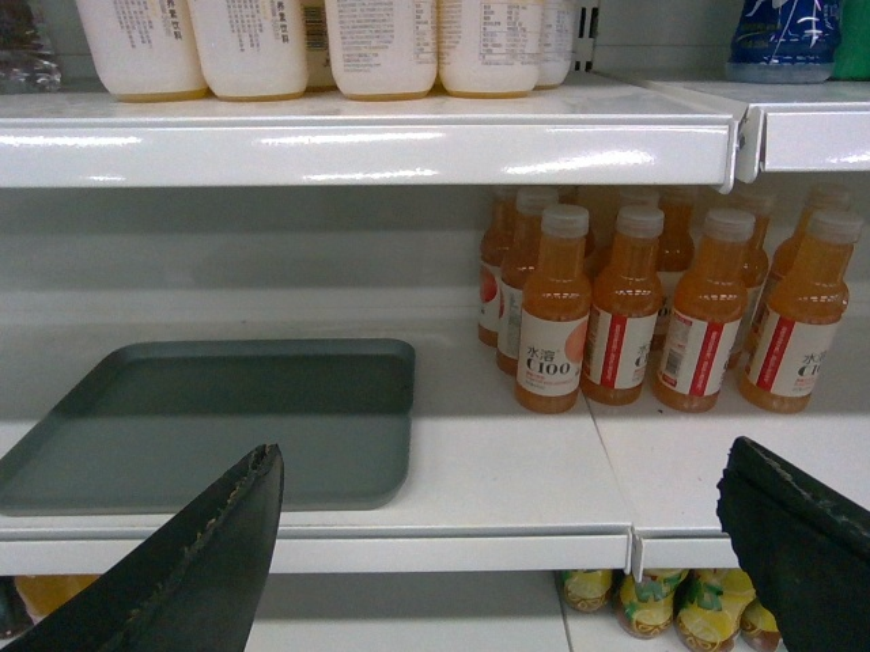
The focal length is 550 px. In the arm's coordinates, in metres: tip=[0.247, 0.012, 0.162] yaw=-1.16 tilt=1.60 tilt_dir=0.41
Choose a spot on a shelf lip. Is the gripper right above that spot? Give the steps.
Shelf lip: pixel (447, 552)
Where the gripper would land: below the picture
Offset right in the picture: about -0.009 m
Offset up in the picture: about 0.202 m
Picture right, in the arm's axes = (cos(yaw), sin(yaw)) = (cos(-1.16), sin(-1.16)) = (0.399, -0.917)
Picture up, in the arm's axes = (-sin(yaw), cos(yaw)) = (0.917, 0.399)
Move = offset right * picture right + offset up * picture up = -0.009 * (0.399, -0.917) + 0.202 * (0.917, 0.399) = (0.182, 0.089) m
New position = tip + move = (0.247, 0.012) + (0.182, 0.089) = (0.429, 0.101) m
Distance to move = sqrt(0.182^2 + 0.089^2) = 0.203 m
Lined up (within 0.02 m)? 0.203 >= 0.02, so no
